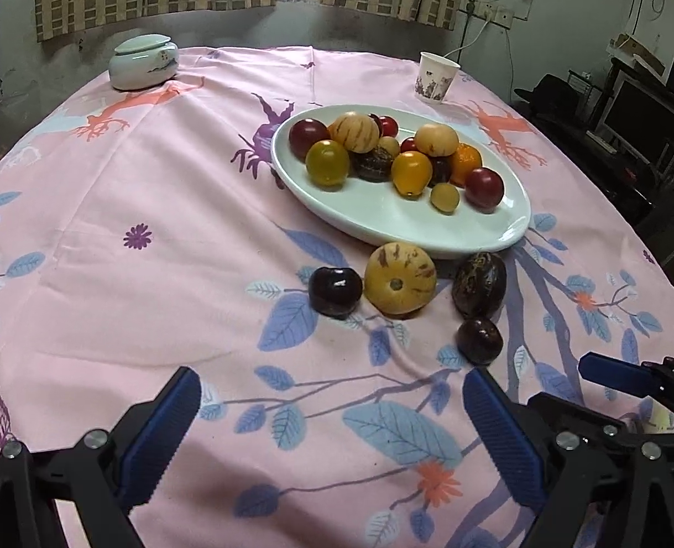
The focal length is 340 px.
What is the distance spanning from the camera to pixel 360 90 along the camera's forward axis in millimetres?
518

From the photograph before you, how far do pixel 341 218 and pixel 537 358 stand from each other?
0.175 meters

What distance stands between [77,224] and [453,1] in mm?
1246

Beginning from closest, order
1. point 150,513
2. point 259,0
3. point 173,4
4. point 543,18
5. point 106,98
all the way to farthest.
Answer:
point 150,513, point 106,98, point 173,4, point 259,0, point 543,18

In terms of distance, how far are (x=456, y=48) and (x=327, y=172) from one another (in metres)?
1.213

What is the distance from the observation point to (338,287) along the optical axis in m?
0.204

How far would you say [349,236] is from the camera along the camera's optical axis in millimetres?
263

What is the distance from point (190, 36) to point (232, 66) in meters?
0.692

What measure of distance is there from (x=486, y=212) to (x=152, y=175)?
331 millimetres

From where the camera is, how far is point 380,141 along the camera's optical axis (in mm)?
331

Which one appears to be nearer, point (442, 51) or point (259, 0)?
point (259, 0)

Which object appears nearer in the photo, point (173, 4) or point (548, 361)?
point (548, 361)

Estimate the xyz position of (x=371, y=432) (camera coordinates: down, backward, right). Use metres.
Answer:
(0.083, -0.165, 0.018)

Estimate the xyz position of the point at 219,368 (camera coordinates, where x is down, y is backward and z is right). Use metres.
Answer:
(0.053, -0.178, -0.066)

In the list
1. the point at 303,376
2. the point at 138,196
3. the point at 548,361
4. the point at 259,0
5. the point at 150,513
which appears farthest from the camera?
the point at 259,0

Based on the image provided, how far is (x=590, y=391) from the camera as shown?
7.69 inches

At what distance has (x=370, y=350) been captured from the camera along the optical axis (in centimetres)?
20.0

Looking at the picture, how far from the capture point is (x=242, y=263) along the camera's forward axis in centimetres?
23.3

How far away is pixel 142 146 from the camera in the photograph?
0.322 meters

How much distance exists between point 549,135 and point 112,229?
1363 millimetres

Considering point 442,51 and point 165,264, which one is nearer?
point 165,264

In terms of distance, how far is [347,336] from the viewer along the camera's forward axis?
205 mm

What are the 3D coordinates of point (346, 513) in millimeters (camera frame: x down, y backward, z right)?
(108, -126, 5)
